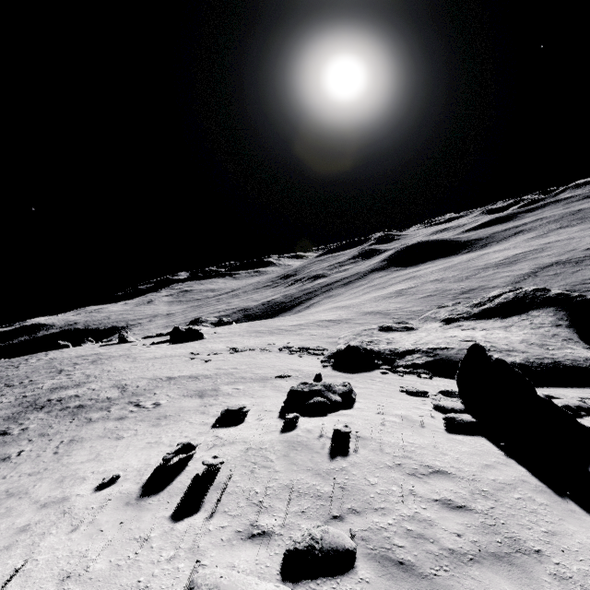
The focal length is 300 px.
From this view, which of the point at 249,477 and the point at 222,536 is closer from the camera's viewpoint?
the point at 222,536

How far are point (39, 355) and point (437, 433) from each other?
65143 millimetres

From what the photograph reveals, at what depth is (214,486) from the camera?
6973mm

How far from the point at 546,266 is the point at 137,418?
245 ft

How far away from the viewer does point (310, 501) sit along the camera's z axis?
6.12m

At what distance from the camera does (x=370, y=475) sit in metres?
6.75

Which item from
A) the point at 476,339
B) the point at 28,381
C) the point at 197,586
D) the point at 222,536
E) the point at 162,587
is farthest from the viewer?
the point at 28,381

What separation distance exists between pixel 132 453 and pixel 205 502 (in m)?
5.26

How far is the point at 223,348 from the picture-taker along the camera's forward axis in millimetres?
38000

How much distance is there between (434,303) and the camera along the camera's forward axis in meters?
56.7

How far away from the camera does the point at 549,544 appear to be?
4.97 m

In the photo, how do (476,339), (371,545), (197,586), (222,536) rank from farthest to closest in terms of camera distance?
(476,339), (222,536), (371,545), (197,586)

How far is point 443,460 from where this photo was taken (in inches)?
291

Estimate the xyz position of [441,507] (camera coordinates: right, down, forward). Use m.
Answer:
(2.85, 4.15, 5.76)

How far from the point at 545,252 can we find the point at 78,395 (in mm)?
92928

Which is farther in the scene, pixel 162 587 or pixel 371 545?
pixel 371 545

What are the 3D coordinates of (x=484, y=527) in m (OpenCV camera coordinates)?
(3.40, 4.17, 5.29)

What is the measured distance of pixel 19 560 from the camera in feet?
17.2

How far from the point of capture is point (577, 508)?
5.83 m

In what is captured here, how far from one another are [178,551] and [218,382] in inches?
606

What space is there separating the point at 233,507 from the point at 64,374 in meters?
33.3

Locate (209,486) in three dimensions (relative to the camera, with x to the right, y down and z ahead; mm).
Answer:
(-2021, 4534, 6992)

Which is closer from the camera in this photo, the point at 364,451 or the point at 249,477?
the point at 249,477
